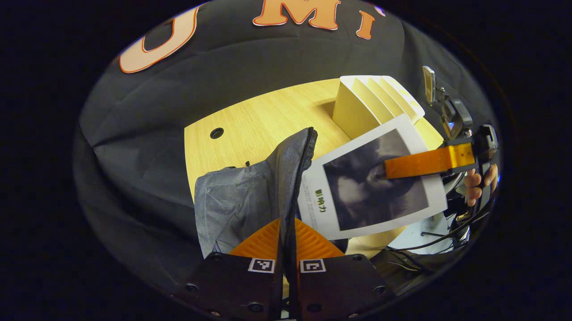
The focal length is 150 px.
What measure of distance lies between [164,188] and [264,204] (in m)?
0.489

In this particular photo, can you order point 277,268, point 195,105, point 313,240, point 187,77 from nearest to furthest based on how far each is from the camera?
1. point 277,268
2. point 313,240
3. point 187,77
4. point 195,105

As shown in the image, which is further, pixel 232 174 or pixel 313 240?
pixel 232 174

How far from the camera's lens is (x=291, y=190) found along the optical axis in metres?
0.129

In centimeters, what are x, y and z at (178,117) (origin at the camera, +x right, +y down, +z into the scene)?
(-42.0, -20.2, 41.3)

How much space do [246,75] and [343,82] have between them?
0.345m

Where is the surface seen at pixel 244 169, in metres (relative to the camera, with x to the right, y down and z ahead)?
(-0.107, 0.019, 0.356)

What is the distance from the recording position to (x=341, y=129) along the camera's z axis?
0.459m

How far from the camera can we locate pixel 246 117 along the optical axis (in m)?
0.496

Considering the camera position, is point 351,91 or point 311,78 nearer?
point 351,91

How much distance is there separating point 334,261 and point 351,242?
312 mm

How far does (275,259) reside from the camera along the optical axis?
7.2cm

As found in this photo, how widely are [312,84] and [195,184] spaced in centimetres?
69.3

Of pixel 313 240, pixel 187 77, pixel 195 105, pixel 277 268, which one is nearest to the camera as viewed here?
pixel 277 268

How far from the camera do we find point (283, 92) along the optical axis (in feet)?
1.872

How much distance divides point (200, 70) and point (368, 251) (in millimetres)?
783

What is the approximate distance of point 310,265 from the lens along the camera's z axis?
0.061m

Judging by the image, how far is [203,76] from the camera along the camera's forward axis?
0.330 metres

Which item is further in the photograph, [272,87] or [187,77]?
[272,87]

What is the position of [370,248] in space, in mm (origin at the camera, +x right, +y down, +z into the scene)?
(229, 262, 270)

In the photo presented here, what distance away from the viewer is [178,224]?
0.410 metres

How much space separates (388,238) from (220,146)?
0.621 meters

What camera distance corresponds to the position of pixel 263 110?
0.509 meters
